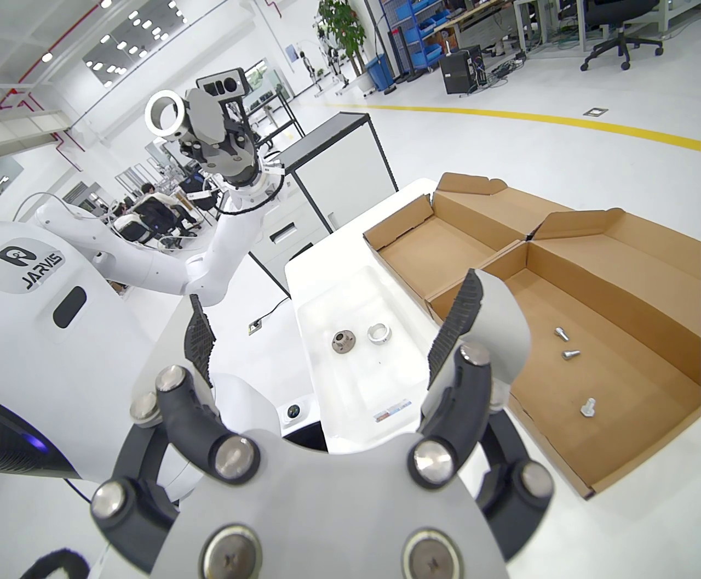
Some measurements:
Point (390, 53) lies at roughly 4.0 m from the camera.
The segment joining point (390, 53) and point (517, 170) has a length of 3.6 m.
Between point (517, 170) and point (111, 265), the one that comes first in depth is point (111, 265).
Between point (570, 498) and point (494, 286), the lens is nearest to point (494, 286).
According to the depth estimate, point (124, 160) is 4.9 m from the camera.
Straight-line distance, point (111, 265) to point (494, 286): 0.6 m.
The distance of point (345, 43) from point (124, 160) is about 4.5 m.
